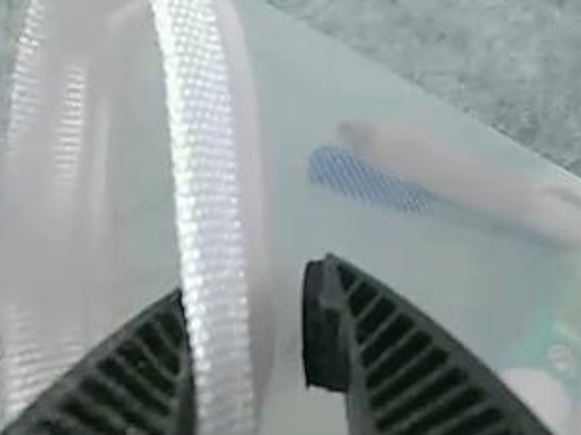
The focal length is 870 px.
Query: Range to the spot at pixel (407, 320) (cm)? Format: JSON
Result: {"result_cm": 11.9}
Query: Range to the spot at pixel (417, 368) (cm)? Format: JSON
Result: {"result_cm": 11.0}
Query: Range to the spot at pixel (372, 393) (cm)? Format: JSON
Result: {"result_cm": 10.8}
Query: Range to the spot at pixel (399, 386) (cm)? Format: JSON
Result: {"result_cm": 10.8}
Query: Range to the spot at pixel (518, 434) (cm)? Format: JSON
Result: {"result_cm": 9.8}
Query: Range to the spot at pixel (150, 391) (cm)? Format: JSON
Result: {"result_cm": 10.6}
